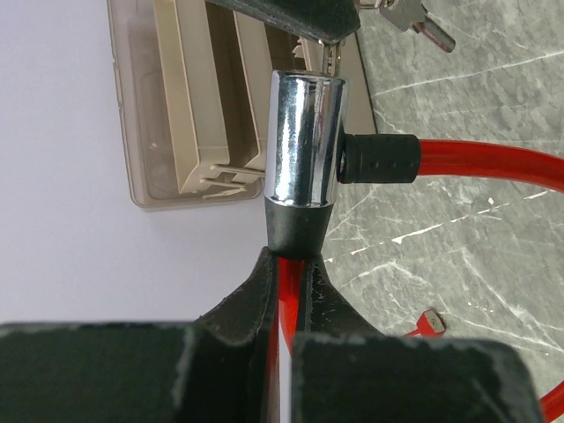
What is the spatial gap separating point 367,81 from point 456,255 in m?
0.290

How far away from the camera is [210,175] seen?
1.901 feet

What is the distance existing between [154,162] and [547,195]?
57.2 cm

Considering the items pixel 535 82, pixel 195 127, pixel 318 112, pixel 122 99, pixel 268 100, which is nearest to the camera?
pixel 318 112

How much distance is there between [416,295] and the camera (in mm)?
517

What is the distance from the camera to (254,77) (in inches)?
21.30

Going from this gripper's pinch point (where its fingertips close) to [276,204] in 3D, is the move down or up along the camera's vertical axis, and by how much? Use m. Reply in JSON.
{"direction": "up", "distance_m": 0.021}

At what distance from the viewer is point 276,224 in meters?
0.124

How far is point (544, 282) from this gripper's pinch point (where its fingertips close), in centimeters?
33.0

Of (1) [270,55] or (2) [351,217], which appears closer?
(1) [270,55]

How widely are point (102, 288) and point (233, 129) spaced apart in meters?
0.344

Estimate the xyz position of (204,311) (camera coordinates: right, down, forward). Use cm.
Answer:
(-13.8, 18.2, 70.3)

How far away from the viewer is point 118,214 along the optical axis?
68.8 cm

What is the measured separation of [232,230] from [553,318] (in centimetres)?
55.3

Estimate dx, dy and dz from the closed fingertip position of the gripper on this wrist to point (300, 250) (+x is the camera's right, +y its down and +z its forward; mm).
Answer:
(0, -5, -23)

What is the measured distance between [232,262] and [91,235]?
245 mm

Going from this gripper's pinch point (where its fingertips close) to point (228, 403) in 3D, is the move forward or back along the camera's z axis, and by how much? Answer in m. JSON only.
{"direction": "back", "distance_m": 0.099}

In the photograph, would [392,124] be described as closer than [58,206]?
Yes

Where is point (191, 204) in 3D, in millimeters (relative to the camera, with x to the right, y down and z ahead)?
(-157, -12, 684)

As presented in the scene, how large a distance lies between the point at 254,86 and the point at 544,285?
42.9 centimetres

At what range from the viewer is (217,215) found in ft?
2.483

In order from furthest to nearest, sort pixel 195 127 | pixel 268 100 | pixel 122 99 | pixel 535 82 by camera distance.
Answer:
1. pixel 122 99
2. pixel 268 100
3. pixel 195 127
4. pixel 535 82

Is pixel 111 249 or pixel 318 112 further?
pixel 111 249

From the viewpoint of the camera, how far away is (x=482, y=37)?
0.390m

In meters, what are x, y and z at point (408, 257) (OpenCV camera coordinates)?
(0.179, 0.065, 0.524)

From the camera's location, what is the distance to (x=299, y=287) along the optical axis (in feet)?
0.333

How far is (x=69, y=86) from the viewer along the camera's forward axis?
71.0 centimetres
